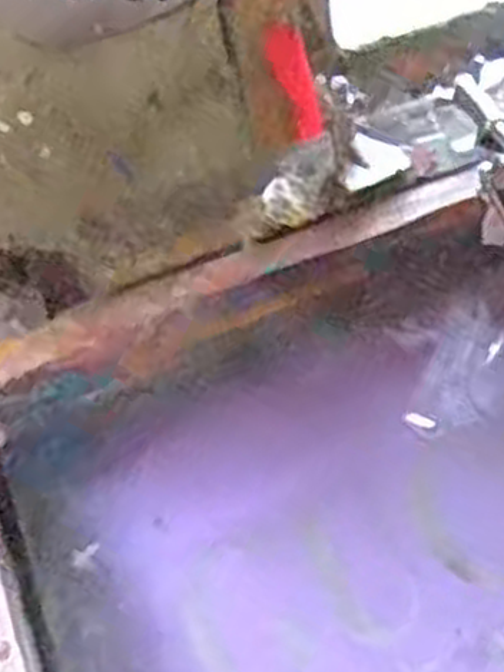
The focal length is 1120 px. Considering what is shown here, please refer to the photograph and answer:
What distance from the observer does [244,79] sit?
70.2 cm

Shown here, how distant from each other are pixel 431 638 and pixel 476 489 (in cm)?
7.3

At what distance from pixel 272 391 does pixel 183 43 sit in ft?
0.762

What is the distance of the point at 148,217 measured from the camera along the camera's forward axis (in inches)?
25.75

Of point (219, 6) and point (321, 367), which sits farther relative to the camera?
point (219, 6)

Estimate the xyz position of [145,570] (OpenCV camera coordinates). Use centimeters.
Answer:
(-4.6, 10.2, 51.9)

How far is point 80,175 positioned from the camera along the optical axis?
0.710 m

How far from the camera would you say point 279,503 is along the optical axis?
53.2 cm

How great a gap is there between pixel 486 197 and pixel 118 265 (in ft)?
0.681

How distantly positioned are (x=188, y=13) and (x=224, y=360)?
218mm

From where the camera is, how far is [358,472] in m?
0.536

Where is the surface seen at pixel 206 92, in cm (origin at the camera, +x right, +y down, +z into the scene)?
(-2.9, -15.3, 69.7)

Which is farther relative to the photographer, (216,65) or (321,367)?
(216,65)

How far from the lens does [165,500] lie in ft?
1.762

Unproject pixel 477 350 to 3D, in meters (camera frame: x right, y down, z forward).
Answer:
(0.114, 0.007, 0.565)

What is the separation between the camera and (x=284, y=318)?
1.847 feet

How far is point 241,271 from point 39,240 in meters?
0.206

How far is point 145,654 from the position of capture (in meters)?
0.495

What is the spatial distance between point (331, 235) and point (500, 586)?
0.623ft

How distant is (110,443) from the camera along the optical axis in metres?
0.558
